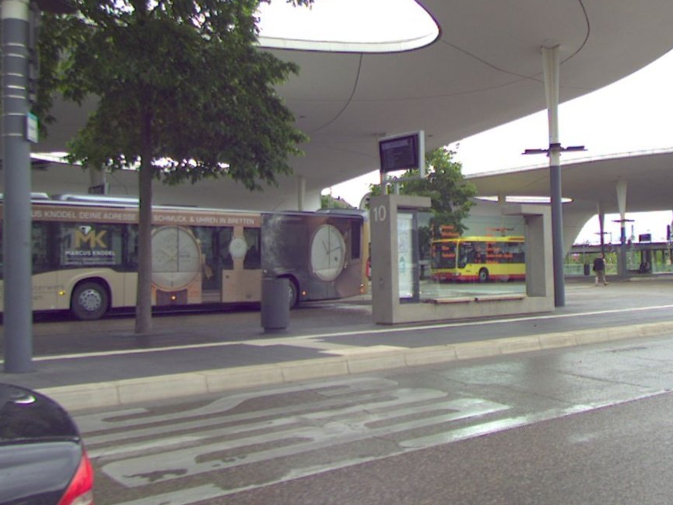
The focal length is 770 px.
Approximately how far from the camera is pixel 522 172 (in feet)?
174

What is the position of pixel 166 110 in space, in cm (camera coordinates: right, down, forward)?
(-285, -230, 1284)

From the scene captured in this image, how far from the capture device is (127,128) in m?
13.8

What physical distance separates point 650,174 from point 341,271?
3519cm

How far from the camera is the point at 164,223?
20.1 meters

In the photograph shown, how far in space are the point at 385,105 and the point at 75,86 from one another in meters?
15.4

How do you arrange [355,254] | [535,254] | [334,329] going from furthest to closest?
[355,254], [535,254], [334,329]

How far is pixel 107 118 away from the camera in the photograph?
49.2 ft

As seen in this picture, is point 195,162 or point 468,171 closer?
point 195,162

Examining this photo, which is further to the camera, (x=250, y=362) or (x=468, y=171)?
(x=468, y=171)

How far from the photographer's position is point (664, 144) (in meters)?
45.6

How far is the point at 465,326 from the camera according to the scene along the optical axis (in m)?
13.8

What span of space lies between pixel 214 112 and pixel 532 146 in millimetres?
11513

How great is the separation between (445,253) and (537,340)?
16.5 feet

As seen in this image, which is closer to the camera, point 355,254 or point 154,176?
point 154,176

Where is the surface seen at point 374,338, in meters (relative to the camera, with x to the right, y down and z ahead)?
(0.58, 1.26, 11.76)

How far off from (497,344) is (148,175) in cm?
854

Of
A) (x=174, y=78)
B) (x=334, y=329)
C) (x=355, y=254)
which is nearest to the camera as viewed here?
(x=174, y=78)

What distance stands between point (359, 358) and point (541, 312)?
9.24m

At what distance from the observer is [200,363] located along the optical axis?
885 cm

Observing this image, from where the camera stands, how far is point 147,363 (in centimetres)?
894

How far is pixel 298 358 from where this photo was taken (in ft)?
30.7

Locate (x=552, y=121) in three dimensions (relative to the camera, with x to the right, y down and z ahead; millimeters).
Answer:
(6056, -3536, 21451)
